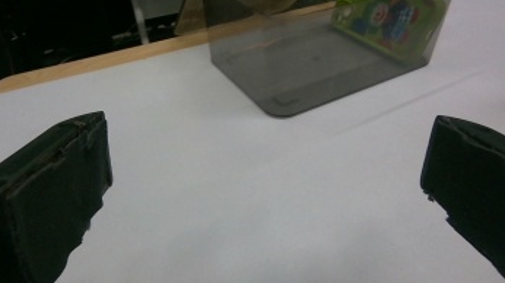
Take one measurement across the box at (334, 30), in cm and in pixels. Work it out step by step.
Physical size ~ 26.0 cm
Opposite edges: (210, 51), (446, 12)
Apparent size = sqrt((446 - 210)**2 + (51 - 12)**2) = 239 px
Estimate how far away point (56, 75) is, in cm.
44.5
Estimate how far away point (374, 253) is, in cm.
19.1
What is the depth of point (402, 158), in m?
0.253
